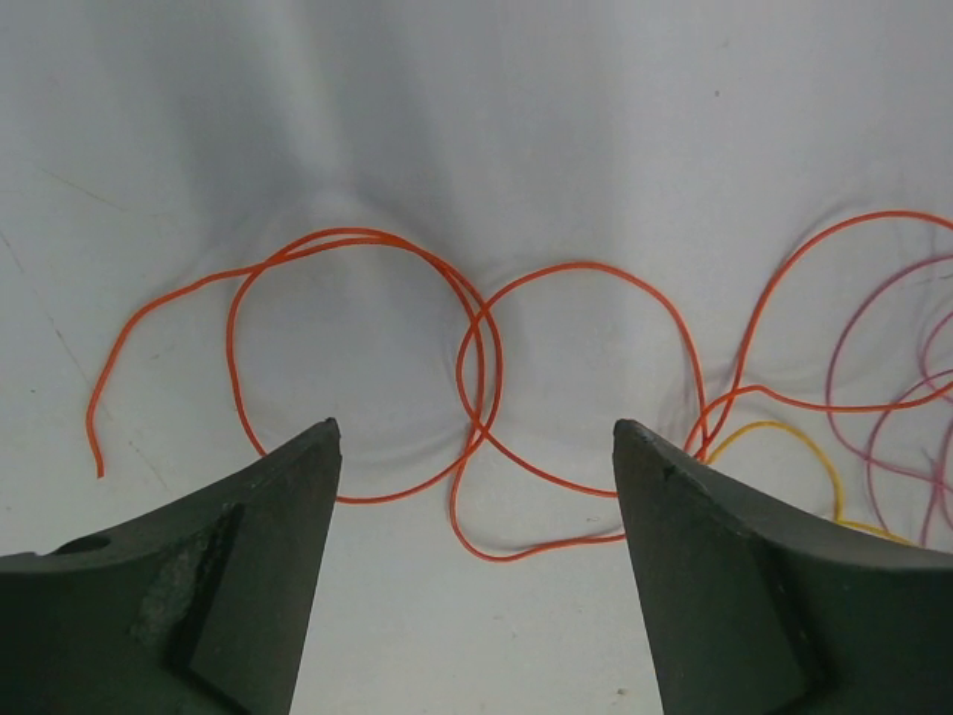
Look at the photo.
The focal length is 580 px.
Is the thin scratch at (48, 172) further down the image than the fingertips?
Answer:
No.
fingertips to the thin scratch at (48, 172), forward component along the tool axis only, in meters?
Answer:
0.065 m.
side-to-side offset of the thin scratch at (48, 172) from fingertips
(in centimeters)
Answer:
12.1 cm to the left.
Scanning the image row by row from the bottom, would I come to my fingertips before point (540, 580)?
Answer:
No.
